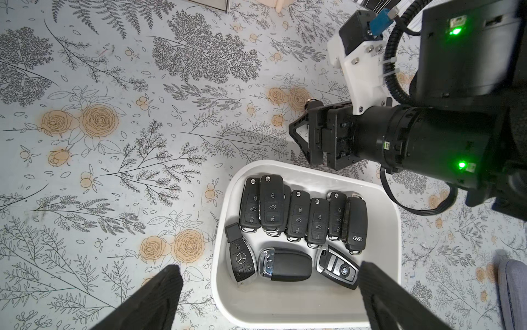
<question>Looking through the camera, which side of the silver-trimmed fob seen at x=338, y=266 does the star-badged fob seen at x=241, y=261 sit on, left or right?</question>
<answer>left</answer>
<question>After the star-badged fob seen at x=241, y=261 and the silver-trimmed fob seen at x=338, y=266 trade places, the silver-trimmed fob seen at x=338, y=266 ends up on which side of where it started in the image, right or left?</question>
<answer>left</answer>
